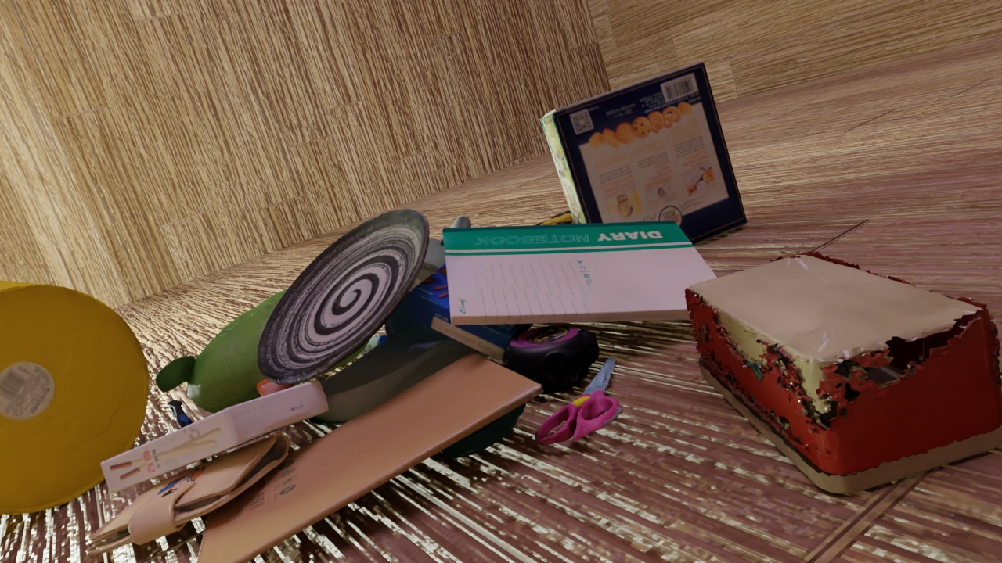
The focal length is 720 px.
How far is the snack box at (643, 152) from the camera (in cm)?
75.8
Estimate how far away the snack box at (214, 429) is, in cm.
52.2
